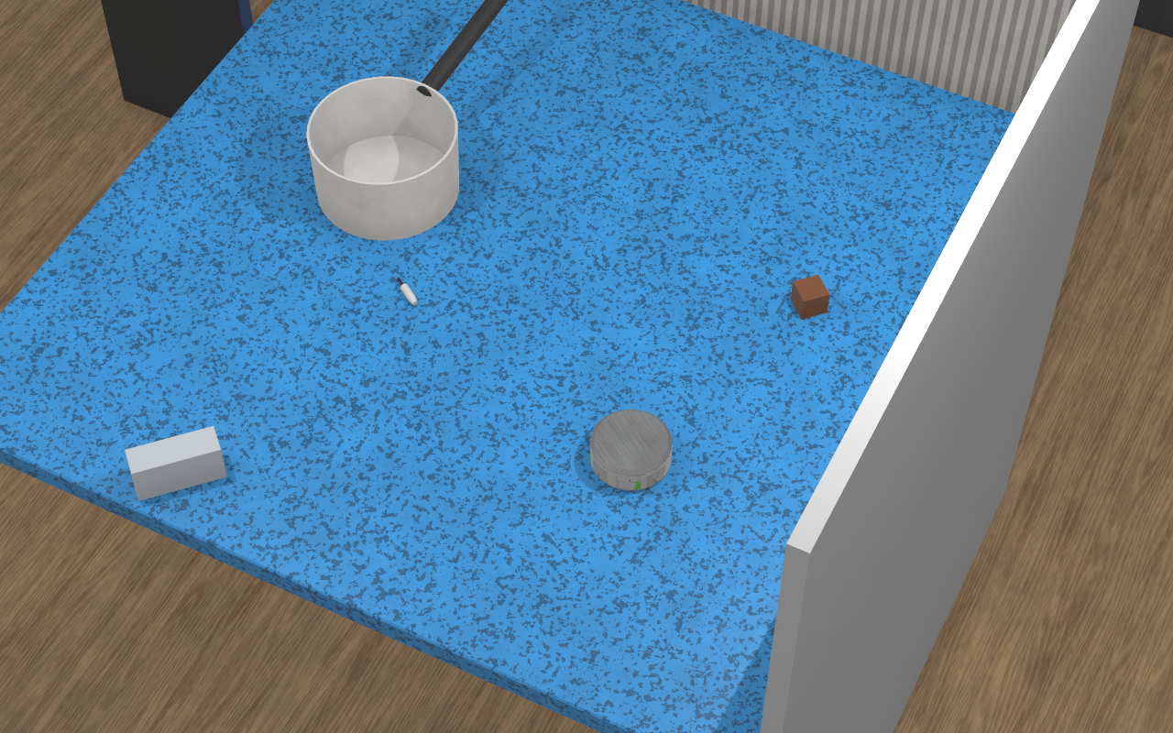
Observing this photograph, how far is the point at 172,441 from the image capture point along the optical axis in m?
2.193

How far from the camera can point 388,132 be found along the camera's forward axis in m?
2.521

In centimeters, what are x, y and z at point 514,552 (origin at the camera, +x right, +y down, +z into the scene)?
(-7.3, 18.8, 216.9)

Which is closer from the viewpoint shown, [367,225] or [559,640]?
[559,640]

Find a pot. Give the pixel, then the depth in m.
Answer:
(391, 147), 2.514 m

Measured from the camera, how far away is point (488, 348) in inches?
91.80

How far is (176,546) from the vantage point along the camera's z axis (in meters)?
3.065

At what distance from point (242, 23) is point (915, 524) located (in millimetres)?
1877

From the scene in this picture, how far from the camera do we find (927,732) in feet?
9.462

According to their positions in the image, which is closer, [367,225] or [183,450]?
[183,450]

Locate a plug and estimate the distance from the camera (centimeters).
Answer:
(408,292), 236.9 centimeters

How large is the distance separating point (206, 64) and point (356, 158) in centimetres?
110.3

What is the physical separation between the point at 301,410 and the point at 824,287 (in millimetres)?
583

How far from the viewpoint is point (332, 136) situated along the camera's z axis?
2480mm

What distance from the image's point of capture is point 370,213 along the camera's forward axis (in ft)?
7.851

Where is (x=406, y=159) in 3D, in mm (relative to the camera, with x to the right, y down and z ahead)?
(-210, -241, 2501)

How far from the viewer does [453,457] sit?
2241 millimetres

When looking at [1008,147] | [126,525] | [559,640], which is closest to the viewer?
[1008,147]

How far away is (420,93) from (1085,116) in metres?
0.746
